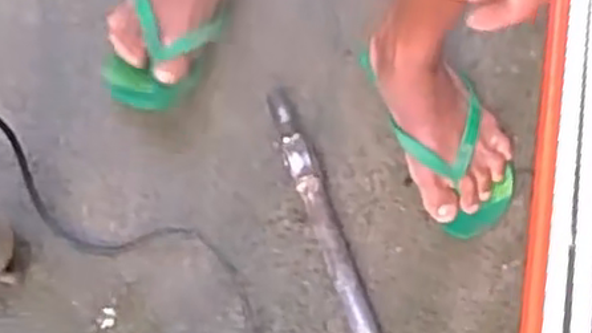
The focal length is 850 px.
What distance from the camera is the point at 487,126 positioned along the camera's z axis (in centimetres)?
89.3

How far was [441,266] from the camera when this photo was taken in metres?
0.873

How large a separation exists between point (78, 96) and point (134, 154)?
3.77 inches

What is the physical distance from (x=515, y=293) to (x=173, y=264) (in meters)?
0.356

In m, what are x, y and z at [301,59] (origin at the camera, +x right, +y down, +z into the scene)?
(0.008, -0.120, 0.970)

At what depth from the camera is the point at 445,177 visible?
0.876m

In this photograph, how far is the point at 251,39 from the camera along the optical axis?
0.982 meters

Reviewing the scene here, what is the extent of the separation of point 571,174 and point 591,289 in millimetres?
127

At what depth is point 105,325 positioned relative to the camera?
0.867m

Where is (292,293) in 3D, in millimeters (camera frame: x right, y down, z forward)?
(-3, 133, 872)

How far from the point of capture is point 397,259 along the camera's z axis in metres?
0.883

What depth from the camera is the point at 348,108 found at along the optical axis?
3.140 ft

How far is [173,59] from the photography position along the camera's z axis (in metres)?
0.917

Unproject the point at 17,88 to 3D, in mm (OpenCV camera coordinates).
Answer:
(-312, -86, 981)

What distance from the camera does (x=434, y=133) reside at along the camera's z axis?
871 millimetres

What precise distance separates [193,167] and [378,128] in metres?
0.209

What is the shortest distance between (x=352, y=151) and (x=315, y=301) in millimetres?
175

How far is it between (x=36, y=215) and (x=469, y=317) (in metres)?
0.465
